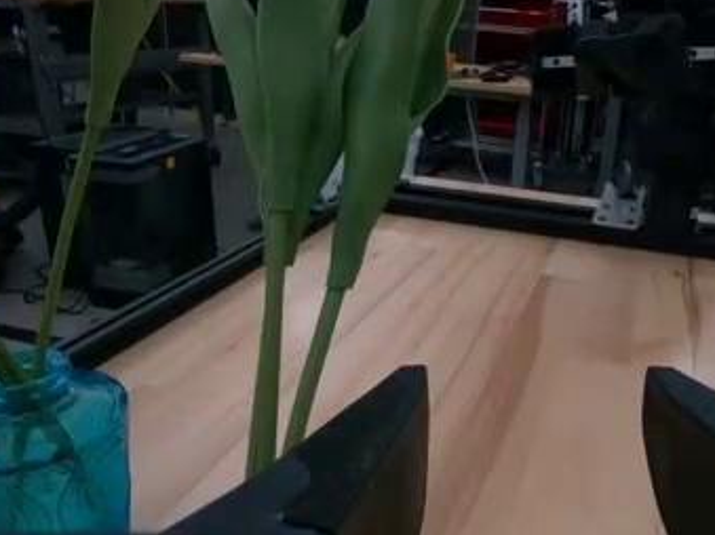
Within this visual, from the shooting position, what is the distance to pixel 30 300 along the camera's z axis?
99.90 inches

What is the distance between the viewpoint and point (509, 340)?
517mm

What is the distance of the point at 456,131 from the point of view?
11.864ft

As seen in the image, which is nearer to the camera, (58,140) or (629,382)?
(629,382)

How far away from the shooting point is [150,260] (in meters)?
2.469

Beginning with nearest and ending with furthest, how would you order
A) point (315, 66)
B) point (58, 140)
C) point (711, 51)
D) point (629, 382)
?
1. point (315, 66)
2. point (629, 382)
3. point (711, 51)
4. point (58, 140)

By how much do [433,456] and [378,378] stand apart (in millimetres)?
92

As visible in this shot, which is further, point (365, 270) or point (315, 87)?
point (365, 270)

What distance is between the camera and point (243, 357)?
1.659 feet

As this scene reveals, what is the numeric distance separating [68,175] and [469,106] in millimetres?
1792

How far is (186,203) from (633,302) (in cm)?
217.8

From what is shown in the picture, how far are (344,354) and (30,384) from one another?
240mm

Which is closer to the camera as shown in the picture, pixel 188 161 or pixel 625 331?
pixel 625 331

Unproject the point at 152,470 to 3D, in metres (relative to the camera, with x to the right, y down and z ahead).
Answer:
(-0.108, 0.111, 0.392)

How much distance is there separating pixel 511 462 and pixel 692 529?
314 mm

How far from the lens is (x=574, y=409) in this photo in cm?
42.5

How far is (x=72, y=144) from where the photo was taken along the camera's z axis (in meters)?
2.435

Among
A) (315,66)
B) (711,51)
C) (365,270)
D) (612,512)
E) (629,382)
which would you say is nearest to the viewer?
(315,66)

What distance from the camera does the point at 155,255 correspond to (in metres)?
2.460

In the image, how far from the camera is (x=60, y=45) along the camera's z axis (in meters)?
3.581

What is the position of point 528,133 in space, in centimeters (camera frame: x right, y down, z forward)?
(77.7, -61.0, 303.3)

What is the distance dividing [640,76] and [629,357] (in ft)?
0.754

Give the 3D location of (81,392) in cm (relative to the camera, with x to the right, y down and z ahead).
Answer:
(-11.2, 5.2, 30.6)
